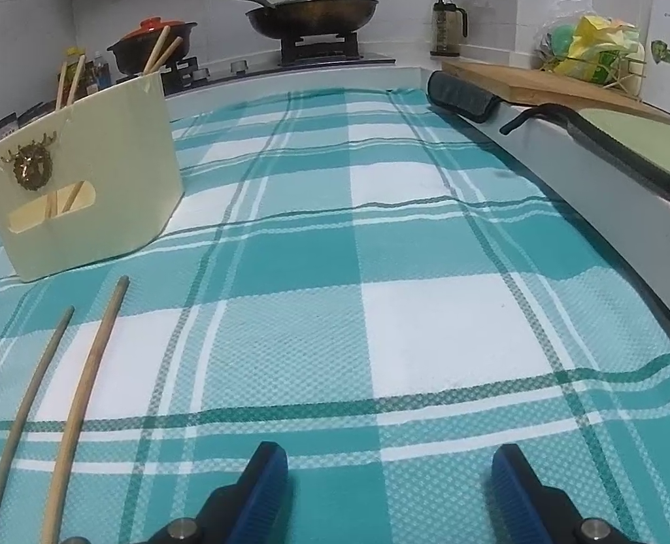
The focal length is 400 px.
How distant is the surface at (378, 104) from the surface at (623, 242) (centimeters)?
approximately 51.6cm
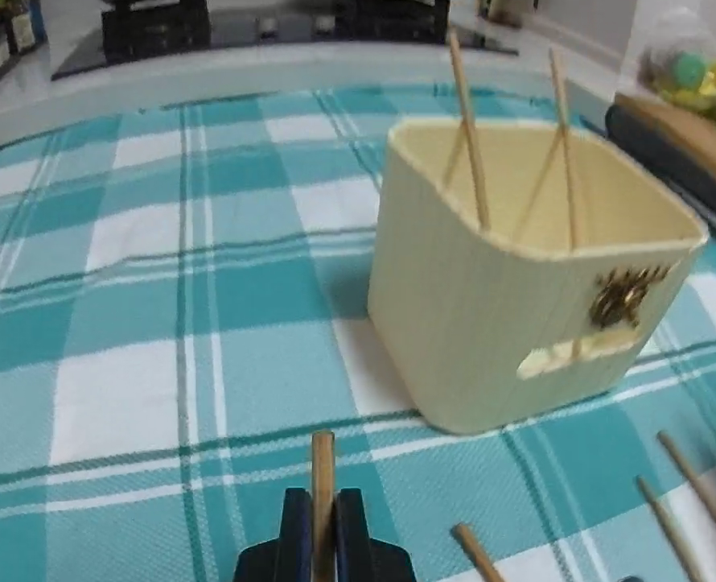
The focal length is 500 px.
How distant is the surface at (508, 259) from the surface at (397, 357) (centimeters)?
approximately 11.8cm
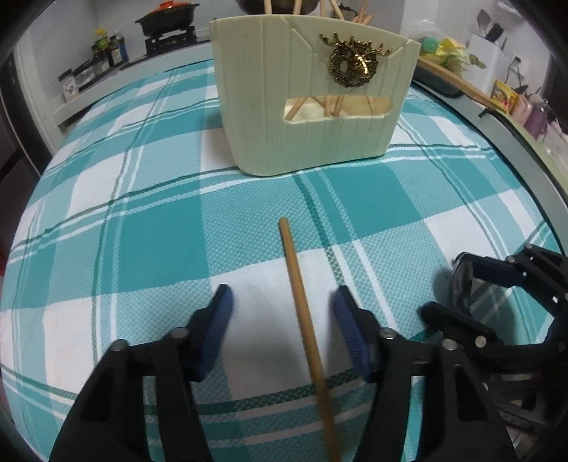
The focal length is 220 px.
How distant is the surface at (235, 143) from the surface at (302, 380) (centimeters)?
approximately 16.5cm
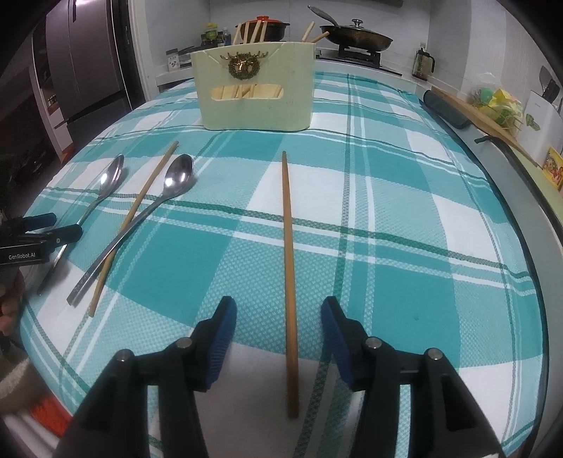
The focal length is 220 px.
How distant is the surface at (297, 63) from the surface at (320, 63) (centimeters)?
approximately 52.4cm
